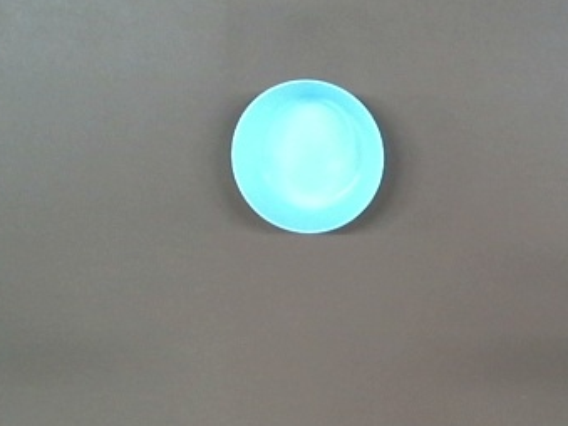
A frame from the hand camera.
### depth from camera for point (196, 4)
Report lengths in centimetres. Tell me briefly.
About 55.8 centimeters from the camera.

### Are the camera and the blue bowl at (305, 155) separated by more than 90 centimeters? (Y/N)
N.

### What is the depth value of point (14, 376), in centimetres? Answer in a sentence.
Its depth is about 62.6 centimeters.

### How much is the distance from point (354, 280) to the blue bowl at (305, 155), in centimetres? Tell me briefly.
Just about 11.9 centimeters.

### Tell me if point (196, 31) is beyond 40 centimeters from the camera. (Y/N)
Y.

